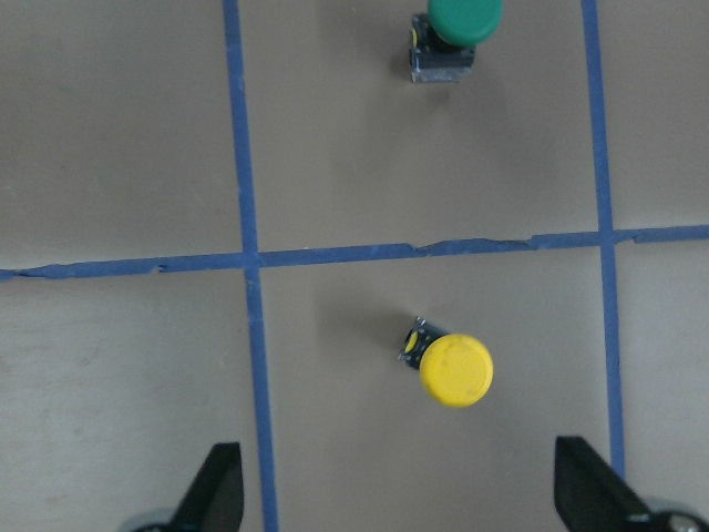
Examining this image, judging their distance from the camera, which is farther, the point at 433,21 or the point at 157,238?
the point at 157,238

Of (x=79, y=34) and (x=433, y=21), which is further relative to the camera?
(x=79, y=34)

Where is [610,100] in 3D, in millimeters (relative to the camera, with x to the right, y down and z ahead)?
(169, -110, 342)

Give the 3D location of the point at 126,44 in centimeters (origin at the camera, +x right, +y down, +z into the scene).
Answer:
(-14.5, -13.9, 32.4)

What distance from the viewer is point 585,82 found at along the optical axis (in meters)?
0.341

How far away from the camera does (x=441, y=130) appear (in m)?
0.337

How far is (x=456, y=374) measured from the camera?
0.267 metres

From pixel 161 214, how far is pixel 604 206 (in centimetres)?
29.1

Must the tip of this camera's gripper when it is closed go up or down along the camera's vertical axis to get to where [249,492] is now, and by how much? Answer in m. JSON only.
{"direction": "down", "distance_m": 0.092}

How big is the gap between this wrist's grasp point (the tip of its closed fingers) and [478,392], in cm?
12.0

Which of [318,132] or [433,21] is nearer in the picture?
[433,21]

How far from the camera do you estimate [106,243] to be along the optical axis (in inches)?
12.95

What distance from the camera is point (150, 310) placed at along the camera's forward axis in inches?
13.08

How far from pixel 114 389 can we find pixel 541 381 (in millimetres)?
282

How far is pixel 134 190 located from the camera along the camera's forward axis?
32.8 centimetres

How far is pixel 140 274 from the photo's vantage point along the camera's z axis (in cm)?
33.1

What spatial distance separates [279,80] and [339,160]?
0.207 feet

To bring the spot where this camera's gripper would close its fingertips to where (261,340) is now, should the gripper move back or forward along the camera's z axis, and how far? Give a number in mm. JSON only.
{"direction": "forward", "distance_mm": 177}

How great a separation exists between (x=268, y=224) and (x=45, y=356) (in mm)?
166

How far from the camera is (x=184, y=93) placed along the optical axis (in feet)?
1.074

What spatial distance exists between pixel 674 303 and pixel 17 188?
1.437ft

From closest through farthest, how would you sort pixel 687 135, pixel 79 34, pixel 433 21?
1. pixel 433 21
2. pixel 79 34
3. pixel 687 135

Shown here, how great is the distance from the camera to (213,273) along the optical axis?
33.3 cm

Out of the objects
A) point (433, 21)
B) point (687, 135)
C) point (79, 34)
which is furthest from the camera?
point (687, 135)

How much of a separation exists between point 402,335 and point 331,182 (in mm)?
111

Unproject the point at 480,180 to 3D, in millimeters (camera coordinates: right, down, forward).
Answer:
(81, -57, 340)

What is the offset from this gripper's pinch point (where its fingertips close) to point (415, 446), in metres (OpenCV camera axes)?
(0.028, 0.063, 0.185)
